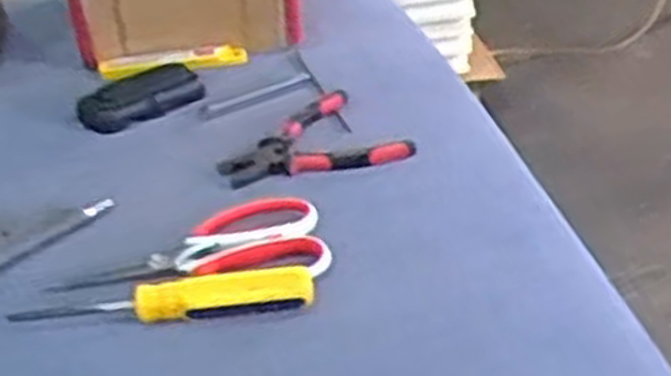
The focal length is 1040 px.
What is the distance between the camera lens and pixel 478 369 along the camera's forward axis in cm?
65.2

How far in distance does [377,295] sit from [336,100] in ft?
0.930

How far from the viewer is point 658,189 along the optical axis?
2172 millimetres

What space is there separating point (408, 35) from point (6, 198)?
455 mm

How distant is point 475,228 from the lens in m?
0.773

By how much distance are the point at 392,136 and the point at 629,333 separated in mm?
300

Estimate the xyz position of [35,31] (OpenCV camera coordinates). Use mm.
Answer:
(-313, -165, 1153)

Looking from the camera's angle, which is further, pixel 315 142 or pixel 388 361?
pixel 315 142

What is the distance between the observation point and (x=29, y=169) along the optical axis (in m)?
0.890

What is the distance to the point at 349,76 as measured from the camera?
1017 mm

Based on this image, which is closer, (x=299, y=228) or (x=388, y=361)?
(x=388, y=361)

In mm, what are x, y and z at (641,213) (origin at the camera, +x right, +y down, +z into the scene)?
(626, 52, 2082)

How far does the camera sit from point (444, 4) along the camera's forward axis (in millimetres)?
2437

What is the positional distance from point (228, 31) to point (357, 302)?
497mm

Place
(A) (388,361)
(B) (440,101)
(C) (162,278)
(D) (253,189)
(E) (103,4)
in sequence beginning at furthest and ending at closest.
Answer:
(E) (103,4) > (B) (440,101) > (D) (253,189) > (C) (162,278) > (A) (388,361)

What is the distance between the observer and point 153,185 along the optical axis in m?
0.856

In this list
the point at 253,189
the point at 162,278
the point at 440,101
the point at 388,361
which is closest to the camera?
the point at 388,361

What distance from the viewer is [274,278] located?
2.311ft

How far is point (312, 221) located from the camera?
788 millimetres

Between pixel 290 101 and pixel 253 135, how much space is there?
5.7 cm

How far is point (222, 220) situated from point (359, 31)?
404mm

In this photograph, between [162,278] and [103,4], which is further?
[103,4]

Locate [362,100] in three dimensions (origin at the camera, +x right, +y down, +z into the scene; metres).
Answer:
(0.025, -0.080, 0.955)
